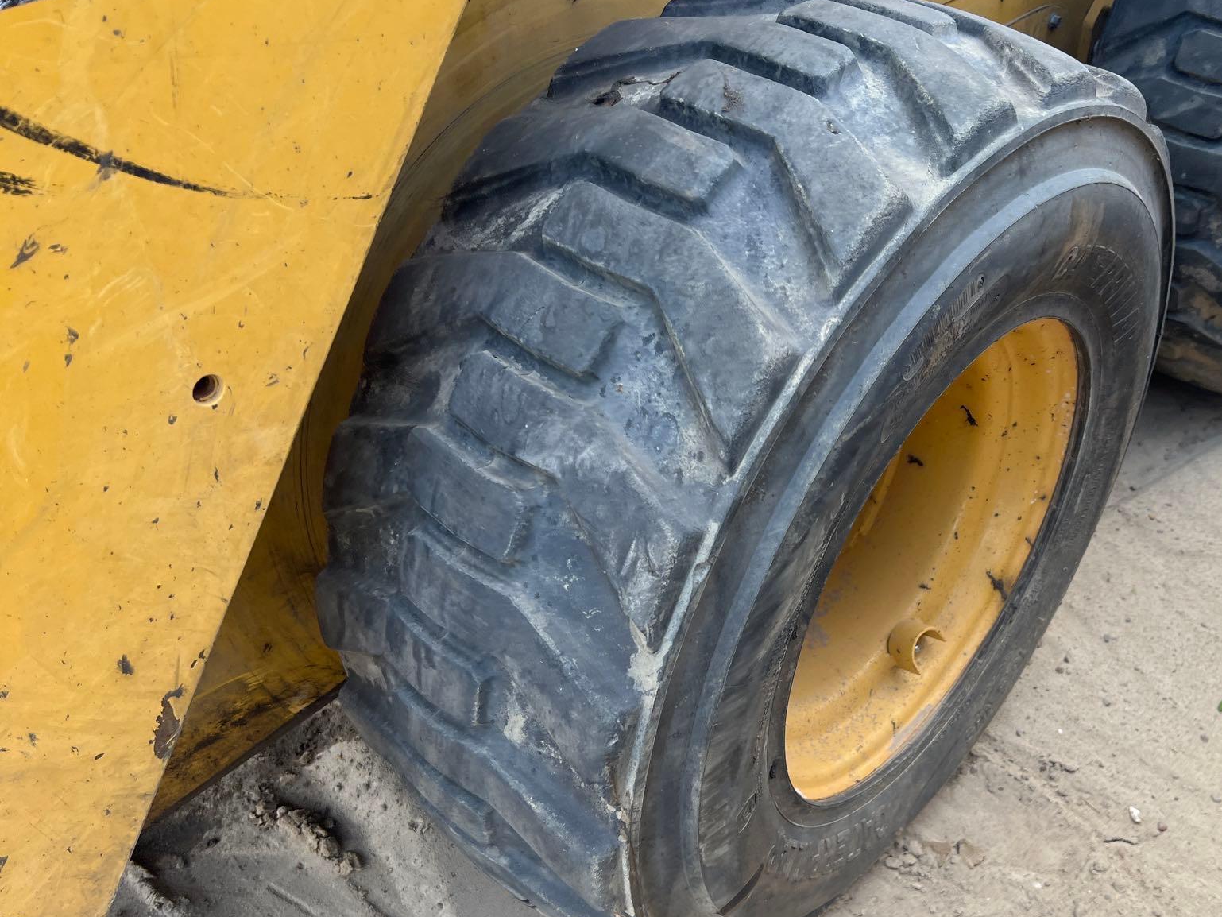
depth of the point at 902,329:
137cm
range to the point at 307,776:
192cm
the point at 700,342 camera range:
128cm
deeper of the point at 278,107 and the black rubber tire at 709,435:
The black rubber tire at 709,435
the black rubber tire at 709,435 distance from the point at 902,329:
20cm
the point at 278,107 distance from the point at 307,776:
103cm
